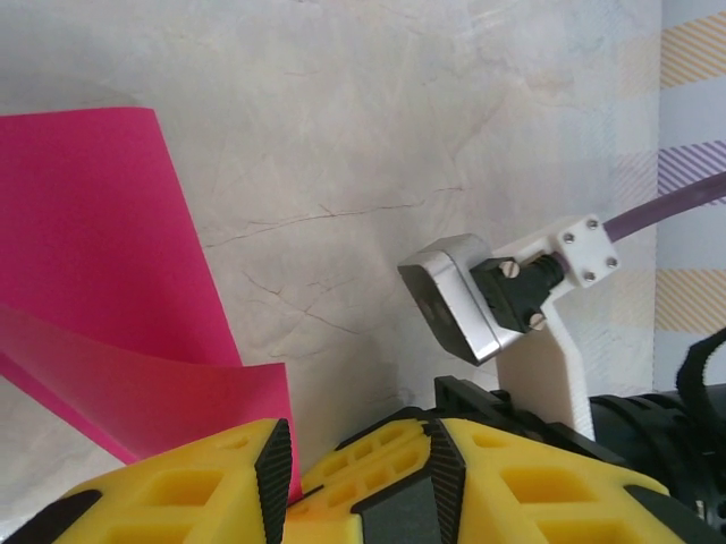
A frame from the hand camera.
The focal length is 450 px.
From the camera's point of view, is the paper at (x=102, y=249) or pixel (x=227, y=181) farther away? Tell me briefly. Answer: Probably pixel (x=227, y=181).
How far is pixel (x=422, y=510) from the paper at (x=102, y=249)? Tell me briefly. Answer: It comes to 0.118 metres.
Can you tell if pixel (x=279, y=243) is closer to the camera than pixel (x=422, y=510)? Reply YES or NO. Answer: NO
